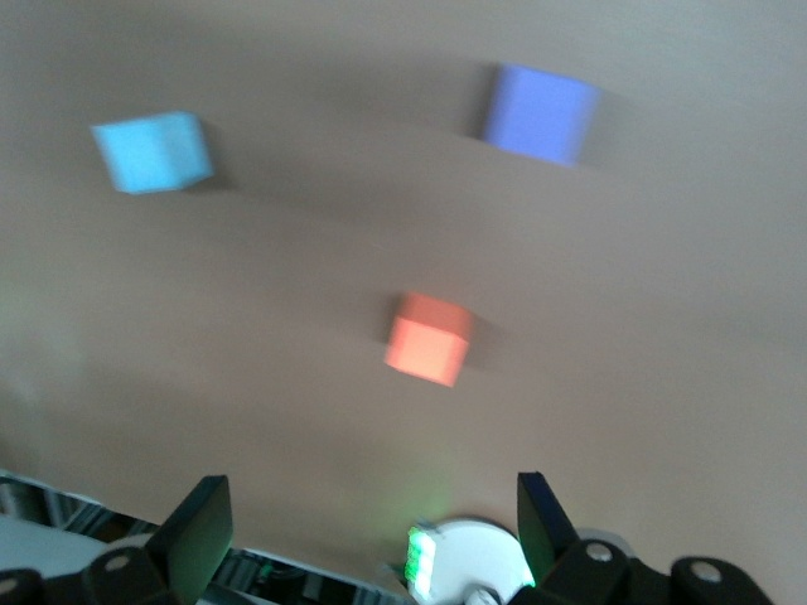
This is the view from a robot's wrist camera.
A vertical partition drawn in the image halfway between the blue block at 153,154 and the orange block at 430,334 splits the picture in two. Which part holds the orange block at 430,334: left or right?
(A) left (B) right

B

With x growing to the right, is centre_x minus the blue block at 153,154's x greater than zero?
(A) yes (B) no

A

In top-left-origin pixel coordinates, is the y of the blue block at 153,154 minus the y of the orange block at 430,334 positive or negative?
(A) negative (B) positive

A

